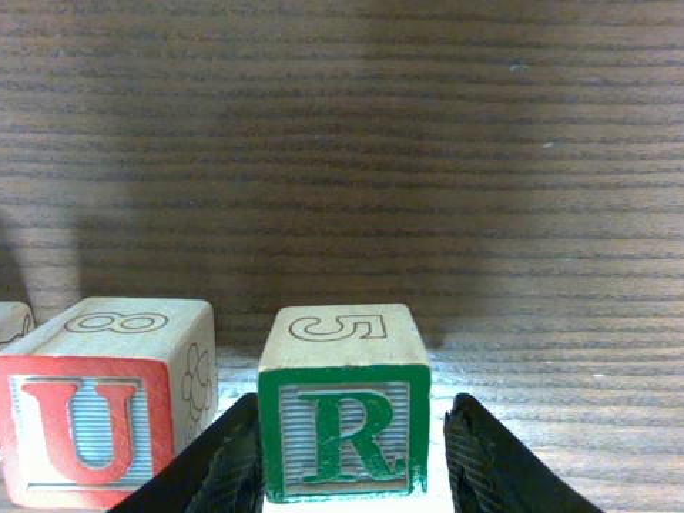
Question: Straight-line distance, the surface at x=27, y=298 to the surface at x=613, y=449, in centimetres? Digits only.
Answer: 14.9

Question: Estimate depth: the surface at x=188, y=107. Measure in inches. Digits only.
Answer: 3.8

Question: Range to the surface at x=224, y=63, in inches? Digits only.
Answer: 3.7

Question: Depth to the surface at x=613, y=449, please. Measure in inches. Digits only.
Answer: 4.7

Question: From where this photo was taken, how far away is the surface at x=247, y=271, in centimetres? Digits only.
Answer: 10.6

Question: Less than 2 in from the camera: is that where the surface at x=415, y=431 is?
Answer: nope

